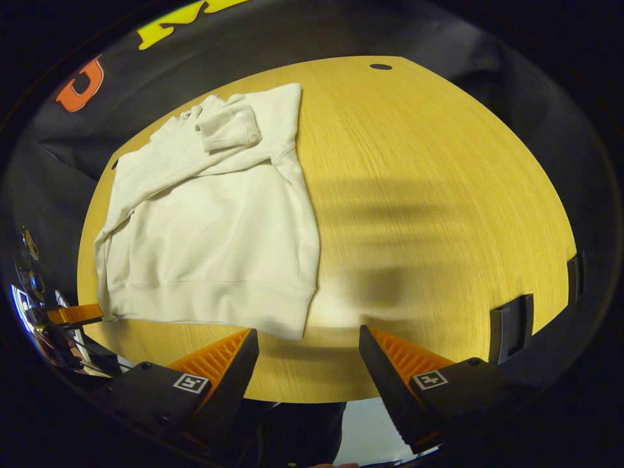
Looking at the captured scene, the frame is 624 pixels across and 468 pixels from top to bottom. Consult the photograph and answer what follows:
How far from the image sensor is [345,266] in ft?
0.588

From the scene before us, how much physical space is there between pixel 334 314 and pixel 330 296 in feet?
0.063

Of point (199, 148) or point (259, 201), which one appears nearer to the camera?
point (259, 201)

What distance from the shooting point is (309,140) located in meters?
0.243

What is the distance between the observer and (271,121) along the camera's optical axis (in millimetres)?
259

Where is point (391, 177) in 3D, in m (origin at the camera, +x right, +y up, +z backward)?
(0.083, 0.067, -0.201)

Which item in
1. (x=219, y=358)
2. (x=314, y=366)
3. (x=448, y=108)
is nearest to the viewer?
(x=219, y=358)

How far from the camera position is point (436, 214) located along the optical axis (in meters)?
0.177

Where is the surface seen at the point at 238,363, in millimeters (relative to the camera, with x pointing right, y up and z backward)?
(-42, -83, -92)

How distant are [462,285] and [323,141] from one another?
238 millimetres

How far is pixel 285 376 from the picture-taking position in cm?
15.2

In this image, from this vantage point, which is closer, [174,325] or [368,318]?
[368,318]

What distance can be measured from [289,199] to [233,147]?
12.8 cm

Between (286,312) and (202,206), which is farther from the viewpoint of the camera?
(202,206)

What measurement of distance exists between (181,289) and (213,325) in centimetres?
5.9

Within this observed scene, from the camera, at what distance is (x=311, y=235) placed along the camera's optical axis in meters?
0.193

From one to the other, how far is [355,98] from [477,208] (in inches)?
10.19

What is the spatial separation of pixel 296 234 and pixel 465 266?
0.167m

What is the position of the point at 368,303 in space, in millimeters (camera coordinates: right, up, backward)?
(49, -67, -164)

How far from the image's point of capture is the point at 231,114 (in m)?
0.246

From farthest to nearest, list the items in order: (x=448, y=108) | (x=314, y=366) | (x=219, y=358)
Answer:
1. (x=448, y=108)
2. (x=314, y=366)
3. (x=219, y=358)

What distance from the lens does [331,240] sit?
190 millimetres

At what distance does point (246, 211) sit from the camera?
211 mm
